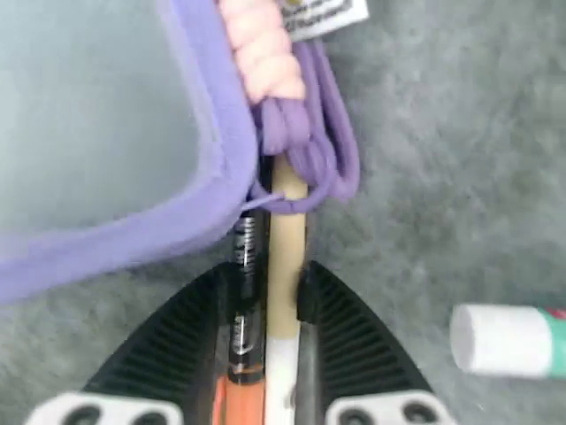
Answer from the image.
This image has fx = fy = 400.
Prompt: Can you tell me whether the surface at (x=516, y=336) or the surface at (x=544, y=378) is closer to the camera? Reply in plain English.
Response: The surface at (x=516, y=336) is in front.

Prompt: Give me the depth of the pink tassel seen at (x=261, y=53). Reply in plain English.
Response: Roughly 10.2 cm from the viewpoint.

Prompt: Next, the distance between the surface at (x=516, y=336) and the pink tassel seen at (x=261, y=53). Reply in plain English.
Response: Best guess: 10.3 cm.

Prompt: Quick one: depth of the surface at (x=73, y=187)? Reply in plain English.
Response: 12.8 cm or so.

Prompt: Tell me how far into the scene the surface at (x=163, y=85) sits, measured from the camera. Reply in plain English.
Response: About 12.2 cm.

